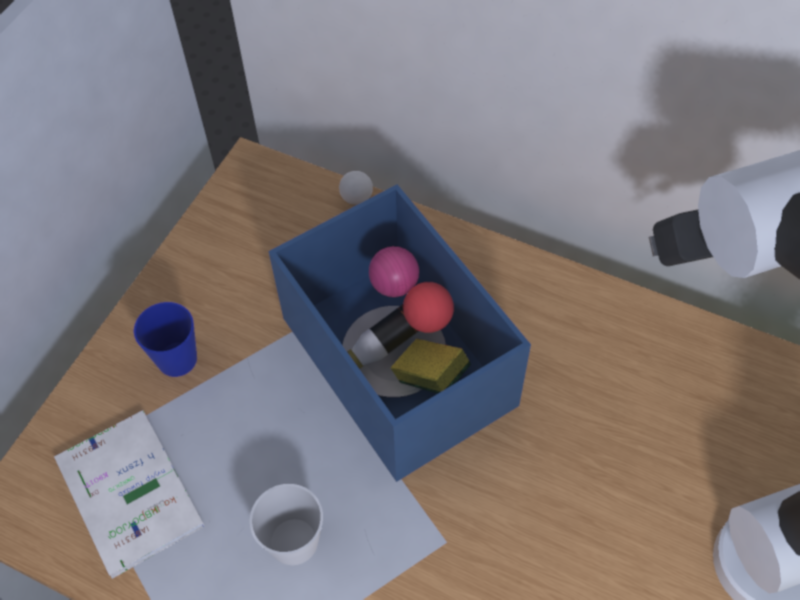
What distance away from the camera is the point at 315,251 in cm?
135.1

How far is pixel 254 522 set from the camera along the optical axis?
3.954ft

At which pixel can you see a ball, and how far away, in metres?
(428, 307), 1.291 metres

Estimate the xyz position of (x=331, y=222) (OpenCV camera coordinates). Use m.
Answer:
(-0.091, -0.103, 1.324)

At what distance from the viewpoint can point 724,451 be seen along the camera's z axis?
132.4 cm

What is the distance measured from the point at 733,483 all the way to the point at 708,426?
0.08m

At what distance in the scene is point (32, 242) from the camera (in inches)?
53.62

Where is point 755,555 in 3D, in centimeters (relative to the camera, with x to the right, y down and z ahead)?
(40.4, 29.1, 113.8)

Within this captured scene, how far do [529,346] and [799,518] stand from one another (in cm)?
35.7

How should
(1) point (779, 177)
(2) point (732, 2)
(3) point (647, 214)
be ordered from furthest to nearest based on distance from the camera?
(3) point (647, 214) > (2) point (732, 2) > (1) point (779, 177)

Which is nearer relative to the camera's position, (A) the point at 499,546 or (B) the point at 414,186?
(A) the point at 499,546

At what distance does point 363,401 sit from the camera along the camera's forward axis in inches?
48.86

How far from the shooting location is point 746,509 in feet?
3.70

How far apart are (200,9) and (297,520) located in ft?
6.04

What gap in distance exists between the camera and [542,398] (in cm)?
137.0

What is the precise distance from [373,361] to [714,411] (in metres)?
0.47

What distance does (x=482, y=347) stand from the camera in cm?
135.7

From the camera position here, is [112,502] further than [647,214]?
No
